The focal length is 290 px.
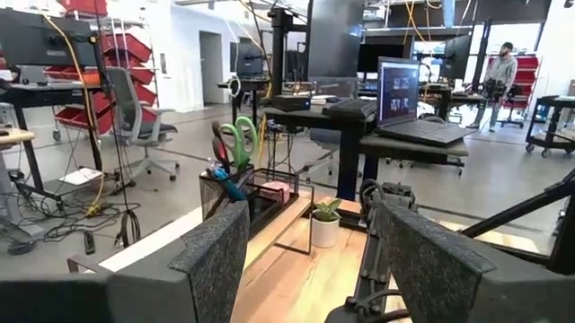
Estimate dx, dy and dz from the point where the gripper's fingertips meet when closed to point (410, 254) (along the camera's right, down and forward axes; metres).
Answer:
(0.024, 0.007, -0.027)

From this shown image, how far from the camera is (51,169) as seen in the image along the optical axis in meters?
2.920

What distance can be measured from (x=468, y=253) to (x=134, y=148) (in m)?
3.865

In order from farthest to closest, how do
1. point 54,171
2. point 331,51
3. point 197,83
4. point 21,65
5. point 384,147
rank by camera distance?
point 197,83, point 54,171, point 21,65, point 331,51, point 384,147

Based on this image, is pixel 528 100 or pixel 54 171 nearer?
pixel 54 171

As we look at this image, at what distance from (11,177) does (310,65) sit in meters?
2.737

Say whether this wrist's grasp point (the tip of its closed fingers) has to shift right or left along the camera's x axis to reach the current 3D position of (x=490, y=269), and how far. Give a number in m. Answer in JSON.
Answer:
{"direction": "right", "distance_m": 0.031}

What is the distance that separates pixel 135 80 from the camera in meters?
3.746

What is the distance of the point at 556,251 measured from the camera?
62.7 cm

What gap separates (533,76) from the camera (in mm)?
4355

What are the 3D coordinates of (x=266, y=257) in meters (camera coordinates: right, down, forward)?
(-0.056, 0.223, 0.691)

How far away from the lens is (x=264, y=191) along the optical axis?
59.6 centimetres

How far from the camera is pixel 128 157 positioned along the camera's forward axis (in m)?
3.237

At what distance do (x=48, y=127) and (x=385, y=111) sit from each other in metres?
4.813

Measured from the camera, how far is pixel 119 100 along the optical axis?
105.58 inches

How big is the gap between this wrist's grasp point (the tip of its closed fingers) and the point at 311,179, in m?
2.948

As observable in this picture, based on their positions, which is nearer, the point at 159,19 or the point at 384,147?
the point at 384,147

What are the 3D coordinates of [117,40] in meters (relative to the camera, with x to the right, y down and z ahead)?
(-2.168, -1.553, 3.617)

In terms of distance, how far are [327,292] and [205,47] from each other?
5.950 m

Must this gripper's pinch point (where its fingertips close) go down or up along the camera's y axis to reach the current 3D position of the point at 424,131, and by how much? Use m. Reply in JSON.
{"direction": "up", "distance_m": 0.142}

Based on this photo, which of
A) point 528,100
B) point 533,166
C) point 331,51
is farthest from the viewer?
point 528,100

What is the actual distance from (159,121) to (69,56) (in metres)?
0.886

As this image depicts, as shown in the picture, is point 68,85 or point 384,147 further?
point 68,85

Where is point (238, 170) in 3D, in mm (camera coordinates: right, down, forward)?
(-96, 12, 546)

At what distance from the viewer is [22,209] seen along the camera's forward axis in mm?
2322

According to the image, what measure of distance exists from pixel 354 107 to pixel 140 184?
2.564 metres

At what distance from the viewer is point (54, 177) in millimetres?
2716
